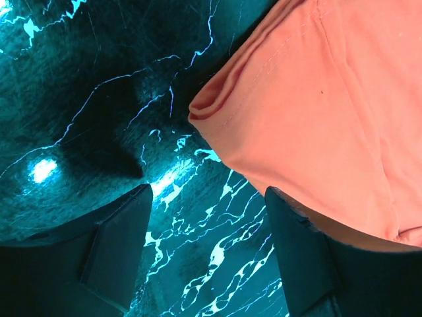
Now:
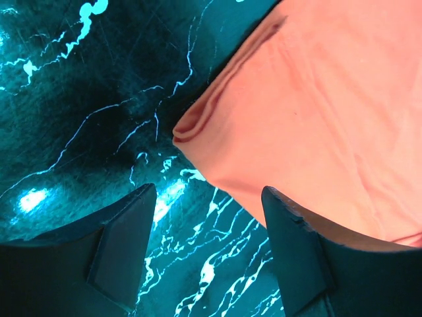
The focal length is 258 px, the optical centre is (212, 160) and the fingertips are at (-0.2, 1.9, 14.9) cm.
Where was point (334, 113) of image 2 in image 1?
[364, 93]
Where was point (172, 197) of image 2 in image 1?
[185, 178]
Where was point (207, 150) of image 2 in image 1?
[224, 130]
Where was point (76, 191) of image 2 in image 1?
[84, 169]
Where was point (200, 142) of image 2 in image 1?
[217, 120]
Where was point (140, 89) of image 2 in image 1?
[155, 58]
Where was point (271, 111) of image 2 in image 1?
[296, 88]
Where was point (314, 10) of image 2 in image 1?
out of view
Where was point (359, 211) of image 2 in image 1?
[376, 199]
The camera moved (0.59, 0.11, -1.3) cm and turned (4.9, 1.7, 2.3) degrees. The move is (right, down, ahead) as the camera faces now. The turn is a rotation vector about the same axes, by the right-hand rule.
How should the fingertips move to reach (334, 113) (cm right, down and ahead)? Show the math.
Match in image 1: (364, 93)
Lens distortion: small
Without the rotation = (364, 93) rotated by (-4.9, -1.7, -2.3) degrees = (349, 111)
Parallax in x = 349 − 334 = 15 px
Pixels from centre = 349 − 212 = 137 px
Depth = (focal length × move right − pixels from centre × move ahead) / parallax = (258 × 0.59 − 137 × (-1.3)) / 15 = (152.22 − (-178.1)) / 15 = 330.32 / 15 = 22.0 cm
Right of the camera ≈ 10.6 cm
Down from the camera ≈ -4.1 cm
From the fingertips = (right, down, depth) − fingertips = (10.6, -4.1, 22.0) − (-0.2, 1.9, 14.9) = (10.8, -6.0, 7.1) cm
Between the fingers? no
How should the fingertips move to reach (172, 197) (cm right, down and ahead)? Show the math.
Match in image 1: (185, 178)
Lens distortion: small
Without the rotation = (185, 178) rotated by (-4.9, -1.7, -2.3) degrees = (178, 202)
Parallax in x = 178 − 172 = 6 px, too small to triangulate
Estimated depth ≈ 18.2 cm
Right of the camera = (x − centre x) × depth / focal length = (172 − 212) × 18.2 / 258 = -2.8 cm
Down from the camera = (y − centre y) × depth / focal length = (197 − 160) × 18.2 / 258 = 2.6 cm
From the fingertips = (right, down, depth) − fingertips = (-2.8, 2.6, 18.2) − (-0.2, 1.9, 14.9) = (-2.6, 0.7, 3.3) cm
Between the fingers? no
